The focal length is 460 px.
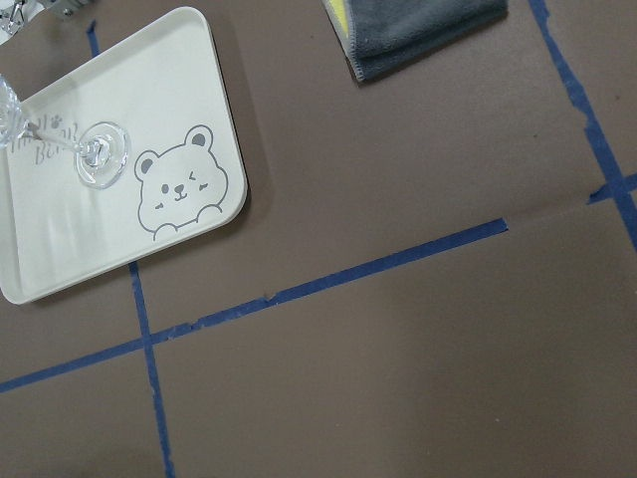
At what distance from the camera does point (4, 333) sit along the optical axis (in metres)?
0.496

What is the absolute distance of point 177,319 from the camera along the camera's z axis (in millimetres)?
414

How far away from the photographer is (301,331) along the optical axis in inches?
14.51

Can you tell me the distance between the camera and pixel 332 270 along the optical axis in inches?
14.35

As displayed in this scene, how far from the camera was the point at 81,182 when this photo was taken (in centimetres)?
47.8

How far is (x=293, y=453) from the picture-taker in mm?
358

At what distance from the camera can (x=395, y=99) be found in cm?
36.3

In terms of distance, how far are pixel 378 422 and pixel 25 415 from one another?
1.222 ft

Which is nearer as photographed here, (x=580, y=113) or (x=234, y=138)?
(x=580, y=113)

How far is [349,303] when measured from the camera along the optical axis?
1.168 ft

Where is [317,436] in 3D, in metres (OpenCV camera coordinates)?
(-0.002, 0.153, 0.353)

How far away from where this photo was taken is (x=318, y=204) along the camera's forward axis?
37.6cm

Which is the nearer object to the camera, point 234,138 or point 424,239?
point 424,239

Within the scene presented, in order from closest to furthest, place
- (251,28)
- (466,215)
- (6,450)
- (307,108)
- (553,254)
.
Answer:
1. (553,254)
2. (466,215)
3. (307,108)
4. (251,28)
5. (6,450)

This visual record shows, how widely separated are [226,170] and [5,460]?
1.255 feet

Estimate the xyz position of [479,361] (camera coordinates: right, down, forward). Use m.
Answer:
(0.110, 0.086, 0.317)

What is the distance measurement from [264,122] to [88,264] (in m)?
0.230

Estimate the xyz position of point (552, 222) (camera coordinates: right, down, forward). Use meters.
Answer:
(0.157, -0.010, 0.311)

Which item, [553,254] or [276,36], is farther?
[276,36]

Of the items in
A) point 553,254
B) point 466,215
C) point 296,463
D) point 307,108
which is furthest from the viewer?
point 307,108

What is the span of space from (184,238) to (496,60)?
0.954ft

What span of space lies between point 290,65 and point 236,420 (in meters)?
0.306

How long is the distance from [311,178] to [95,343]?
10.54 inches
